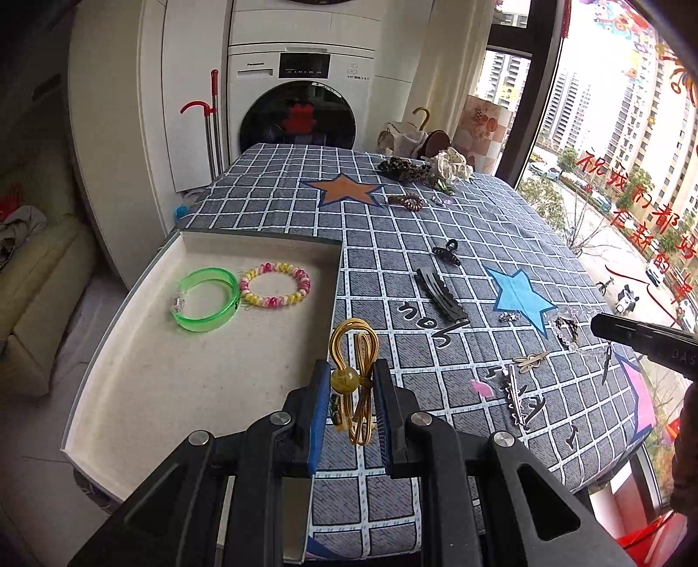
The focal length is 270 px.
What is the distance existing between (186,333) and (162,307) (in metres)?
0.054

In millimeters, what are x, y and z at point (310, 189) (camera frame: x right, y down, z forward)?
(-73, -193, 444)

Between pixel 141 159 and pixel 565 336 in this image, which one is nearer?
pixel 565 336

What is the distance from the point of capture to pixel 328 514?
142 mm

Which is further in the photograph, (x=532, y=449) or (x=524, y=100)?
(x=524, y=100)

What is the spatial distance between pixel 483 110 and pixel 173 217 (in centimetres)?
117.8

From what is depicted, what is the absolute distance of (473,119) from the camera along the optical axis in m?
0.674

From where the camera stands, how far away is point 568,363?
0.250m

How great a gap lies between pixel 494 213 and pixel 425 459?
56.7 cm

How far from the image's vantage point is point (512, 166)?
87.6cm

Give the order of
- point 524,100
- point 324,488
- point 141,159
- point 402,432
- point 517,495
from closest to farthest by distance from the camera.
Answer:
1. point 517,495
2. point 402,432
3. point 324,488
4. point 141,159
5. point 524,100

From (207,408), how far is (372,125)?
1.265 metres

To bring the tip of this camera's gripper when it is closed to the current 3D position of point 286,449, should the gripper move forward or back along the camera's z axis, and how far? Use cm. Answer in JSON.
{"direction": "back", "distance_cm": 6.1}

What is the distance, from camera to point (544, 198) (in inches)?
138.45

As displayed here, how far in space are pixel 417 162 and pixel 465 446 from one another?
0.721 meters

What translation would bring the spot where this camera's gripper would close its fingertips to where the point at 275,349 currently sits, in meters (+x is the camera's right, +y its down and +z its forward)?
(-0.066, 0.009, 0.094)

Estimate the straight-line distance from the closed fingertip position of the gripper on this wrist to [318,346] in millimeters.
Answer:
106

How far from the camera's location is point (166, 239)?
0.322m

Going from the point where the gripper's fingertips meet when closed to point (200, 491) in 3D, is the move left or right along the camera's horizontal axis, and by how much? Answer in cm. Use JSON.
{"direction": "left", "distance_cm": 3.8}

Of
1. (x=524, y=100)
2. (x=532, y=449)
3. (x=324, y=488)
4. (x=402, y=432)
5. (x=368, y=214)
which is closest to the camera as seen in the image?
(x=402, y=432)

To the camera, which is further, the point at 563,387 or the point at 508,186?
the point at 508,186

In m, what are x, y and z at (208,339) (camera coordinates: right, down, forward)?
(-0.131, 0.038, 0.219)

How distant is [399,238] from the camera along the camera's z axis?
368 mm

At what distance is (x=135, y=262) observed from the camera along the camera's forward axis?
767 mm

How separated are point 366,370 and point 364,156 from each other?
2.030 ft

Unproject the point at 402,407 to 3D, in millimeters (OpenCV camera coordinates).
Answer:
(18, 38, 87)

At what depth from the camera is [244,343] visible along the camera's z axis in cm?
22.3
